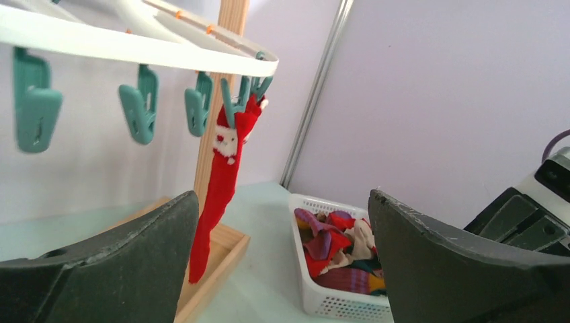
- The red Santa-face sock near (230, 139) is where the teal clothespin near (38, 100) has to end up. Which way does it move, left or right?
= right
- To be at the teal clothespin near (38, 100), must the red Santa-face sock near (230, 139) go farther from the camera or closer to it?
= closer
